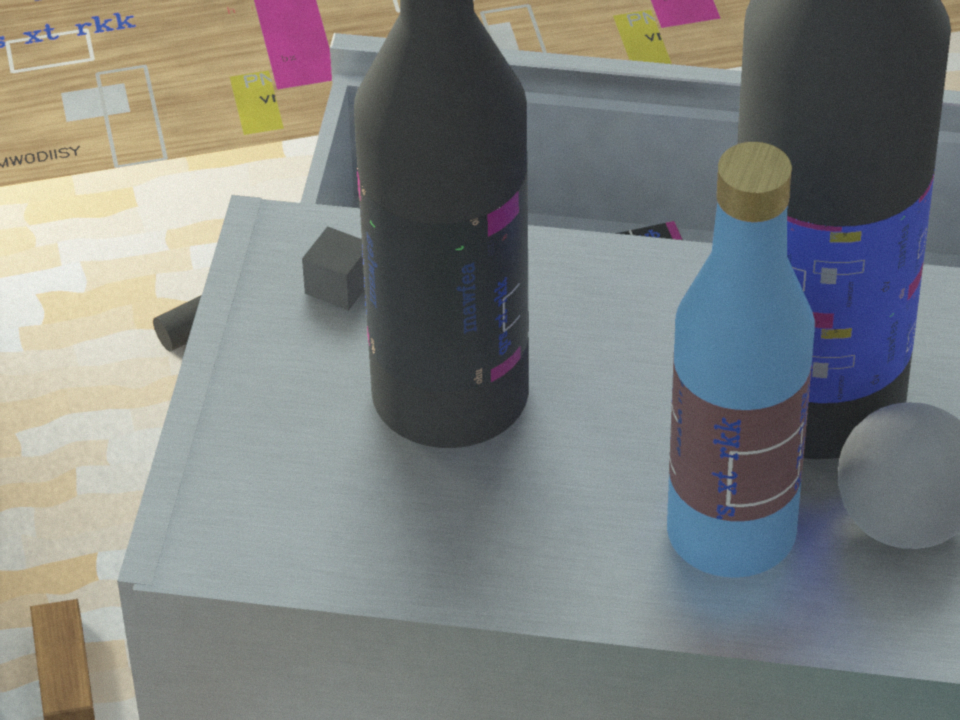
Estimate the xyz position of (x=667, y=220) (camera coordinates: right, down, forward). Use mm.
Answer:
(104, -77, 1797)

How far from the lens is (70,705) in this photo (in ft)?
6.198

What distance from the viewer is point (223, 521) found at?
4.930 feet

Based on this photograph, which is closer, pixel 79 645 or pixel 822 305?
pixel 822 305

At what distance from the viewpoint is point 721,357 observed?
1372 mm

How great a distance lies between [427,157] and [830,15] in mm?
184

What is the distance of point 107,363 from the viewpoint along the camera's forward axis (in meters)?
2.104

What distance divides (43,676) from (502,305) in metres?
0.549

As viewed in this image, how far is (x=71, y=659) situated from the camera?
1912mm

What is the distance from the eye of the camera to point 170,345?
6.881ft

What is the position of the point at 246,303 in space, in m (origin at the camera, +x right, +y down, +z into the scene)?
(-0.115, -0.028, 1.597)

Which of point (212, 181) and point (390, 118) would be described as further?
point (212, 181)

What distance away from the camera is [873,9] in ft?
4.393

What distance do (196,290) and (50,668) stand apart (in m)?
0.337

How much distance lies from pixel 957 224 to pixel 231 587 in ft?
1.654

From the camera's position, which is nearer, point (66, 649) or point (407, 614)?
point (407, 614)

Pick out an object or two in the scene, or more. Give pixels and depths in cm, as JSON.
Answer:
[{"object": "block", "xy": [334, 268], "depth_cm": 157.7}]

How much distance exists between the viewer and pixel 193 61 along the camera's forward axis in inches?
125.99
